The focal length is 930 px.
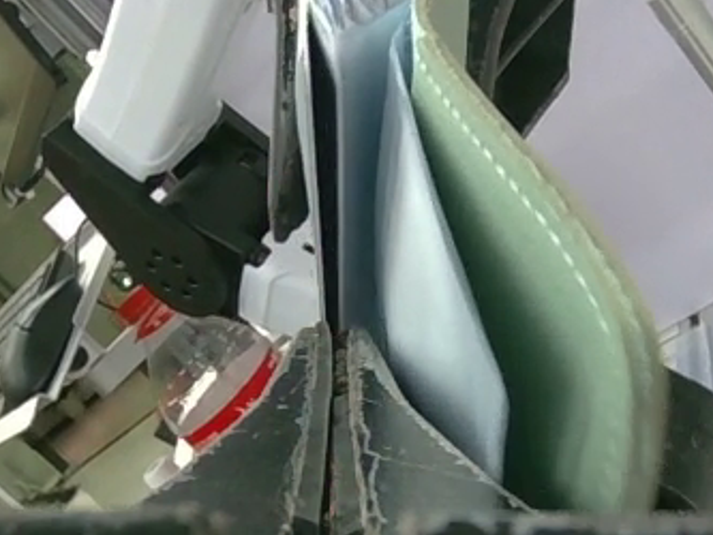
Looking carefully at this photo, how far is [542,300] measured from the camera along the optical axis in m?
0.111

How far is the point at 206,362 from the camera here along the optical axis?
29.08 inches

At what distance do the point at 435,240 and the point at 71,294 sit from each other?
579 mm

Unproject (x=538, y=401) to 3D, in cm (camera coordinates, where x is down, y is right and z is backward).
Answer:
(1.6, 2.2, -11.5)

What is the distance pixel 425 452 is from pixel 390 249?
1.60 inches

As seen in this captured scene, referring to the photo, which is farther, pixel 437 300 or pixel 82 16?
pixel 82 16

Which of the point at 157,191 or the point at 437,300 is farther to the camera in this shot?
the point at 157,191

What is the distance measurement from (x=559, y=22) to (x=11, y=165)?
28.14 inches

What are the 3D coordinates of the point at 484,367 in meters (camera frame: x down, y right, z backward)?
(0.012, 0.016, -0.113)

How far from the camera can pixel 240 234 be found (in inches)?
18.68

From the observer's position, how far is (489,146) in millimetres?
116

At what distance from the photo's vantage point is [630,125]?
0.718 meters

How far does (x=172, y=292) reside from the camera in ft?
1.626

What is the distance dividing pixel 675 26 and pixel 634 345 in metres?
0.462

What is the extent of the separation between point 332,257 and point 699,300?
701 millimetres

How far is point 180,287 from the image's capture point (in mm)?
490

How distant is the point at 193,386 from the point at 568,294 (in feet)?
2.160

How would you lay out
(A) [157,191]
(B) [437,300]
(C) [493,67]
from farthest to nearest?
1. (A) [157,191]
2. (C) [493,67]
3. (B) [437,300]

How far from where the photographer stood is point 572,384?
0.109 meters

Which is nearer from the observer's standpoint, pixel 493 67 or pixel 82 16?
pixel 493 67

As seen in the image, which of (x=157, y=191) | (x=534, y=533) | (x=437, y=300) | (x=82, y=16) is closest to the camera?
(x=534, y=533)

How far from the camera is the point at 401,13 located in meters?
0.133

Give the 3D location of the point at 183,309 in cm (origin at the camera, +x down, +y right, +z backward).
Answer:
(2.2, -9.4, -50.2)
